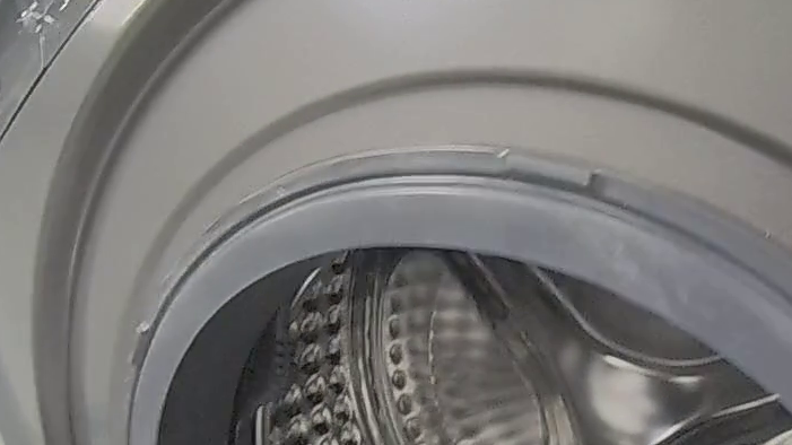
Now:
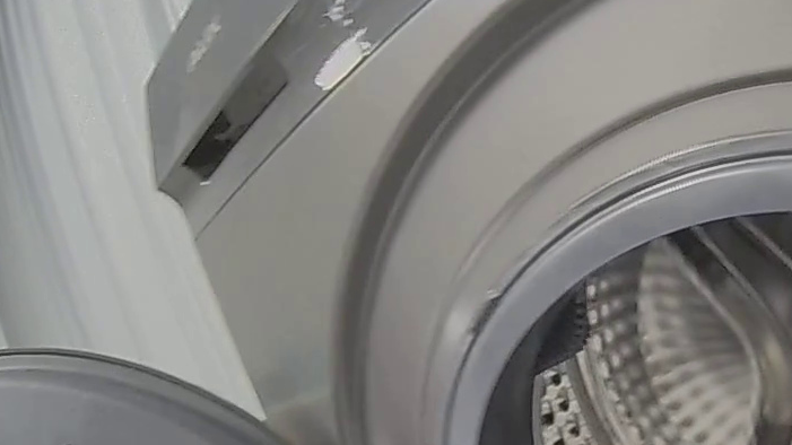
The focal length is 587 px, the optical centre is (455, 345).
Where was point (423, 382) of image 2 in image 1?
[113, 414]
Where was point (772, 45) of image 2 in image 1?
[391, 43]
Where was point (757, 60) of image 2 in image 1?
[376, 61]
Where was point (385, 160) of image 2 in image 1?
[64, 173]
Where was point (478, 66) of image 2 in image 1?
[135, 73]
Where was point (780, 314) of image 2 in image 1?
[558, 356]
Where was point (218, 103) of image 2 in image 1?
out of view
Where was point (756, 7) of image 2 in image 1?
out of view
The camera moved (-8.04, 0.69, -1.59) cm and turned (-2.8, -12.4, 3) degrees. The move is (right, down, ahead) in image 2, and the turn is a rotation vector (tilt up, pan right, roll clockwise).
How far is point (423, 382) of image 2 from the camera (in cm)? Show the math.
Same point in image 1: (113, 414)
Lens distortion: too large to triangulate
Depth ≈ 28.4 cm
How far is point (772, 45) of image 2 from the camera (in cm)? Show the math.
Same point in image 1: (391, 43)
Lens distortion: too large to triangulate
Depth ≈ 14.2 cm
